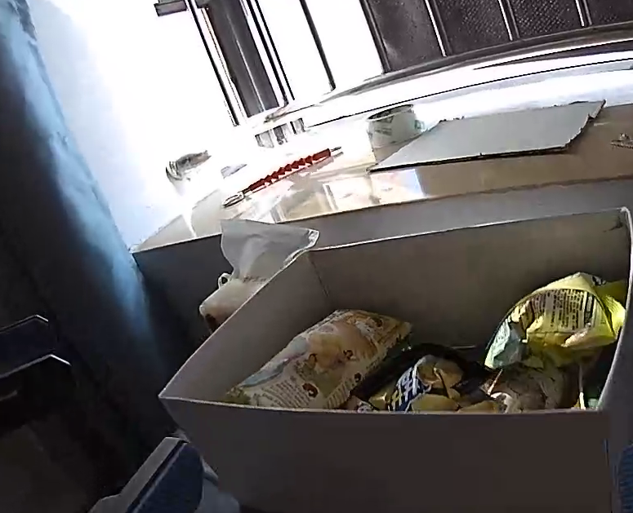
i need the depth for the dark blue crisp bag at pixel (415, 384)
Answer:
around 29.1 cm
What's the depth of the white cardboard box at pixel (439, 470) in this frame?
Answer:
around 22.6 cm
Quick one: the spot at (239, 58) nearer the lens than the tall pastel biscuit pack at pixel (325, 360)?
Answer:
no
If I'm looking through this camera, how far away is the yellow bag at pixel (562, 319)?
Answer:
around 28.8 cm
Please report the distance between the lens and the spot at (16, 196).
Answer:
around 63.7 cm
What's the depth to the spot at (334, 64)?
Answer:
around 96.0 cm
